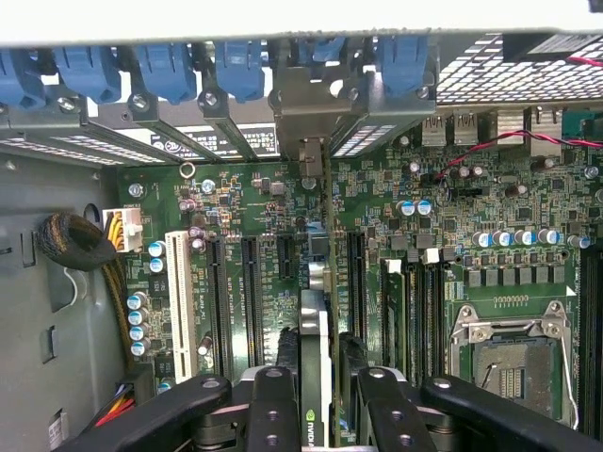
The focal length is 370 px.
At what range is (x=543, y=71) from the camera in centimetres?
13.7

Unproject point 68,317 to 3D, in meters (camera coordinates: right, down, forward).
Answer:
(-0.110, 0.041, 0.174)

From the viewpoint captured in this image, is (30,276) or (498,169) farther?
(498,169)

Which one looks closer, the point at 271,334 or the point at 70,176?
the point at 70,176

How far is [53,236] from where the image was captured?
15.2cm

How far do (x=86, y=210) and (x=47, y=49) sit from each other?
0.369ft

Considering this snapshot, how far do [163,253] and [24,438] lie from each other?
0.10 metres

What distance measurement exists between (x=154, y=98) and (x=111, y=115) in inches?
0.64

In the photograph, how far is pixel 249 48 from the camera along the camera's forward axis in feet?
0.30

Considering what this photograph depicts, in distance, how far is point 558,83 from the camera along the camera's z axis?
0.503ft

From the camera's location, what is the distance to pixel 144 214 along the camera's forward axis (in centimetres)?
21.5

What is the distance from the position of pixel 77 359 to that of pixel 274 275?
0.355ft

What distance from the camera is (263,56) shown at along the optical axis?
99 mm

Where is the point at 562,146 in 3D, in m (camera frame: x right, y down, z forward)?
(0.157, -0.050, 0.219)

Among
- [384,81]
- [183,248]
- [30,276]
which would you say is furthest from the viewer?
[183,248]

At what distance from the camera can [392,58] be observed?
9.4 centimetres

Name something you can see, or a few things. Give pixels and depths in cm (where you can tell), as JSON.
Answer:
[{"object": "gpu", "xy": [316, 312]}, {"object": "green motherboard", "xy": [470, 187], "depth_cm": 21.8}]

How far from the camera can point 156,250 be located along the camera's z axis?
21.0 cm
